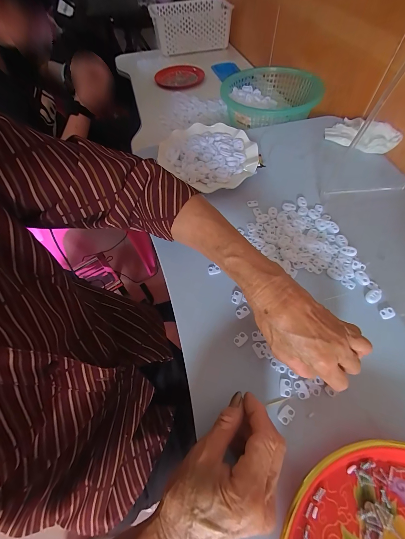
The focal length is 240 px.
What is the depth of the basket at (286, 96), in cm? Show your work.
Endpoints: (224, 102), (323, 85)
Actual size ≈ 26.0 cm
Size in the image = sqrt((323 - 224)^2 + (102 - 85)^2) = 100 px
Depth = focal length * actual size / size in the image = 240 * 26.0 / 100 = 62.4 cm
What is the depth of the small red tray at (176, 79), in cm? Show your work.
Endpoints: (154, 79), (204, 76)
Actual size ≈ 18.0 cm
Size in the image = sqrt((204 - 154)^2 + (79 - 76)^2) = 50 px
Depth = focal length * actual size / size in the image = 240 * 18.0 / 50 = 86.4 cm
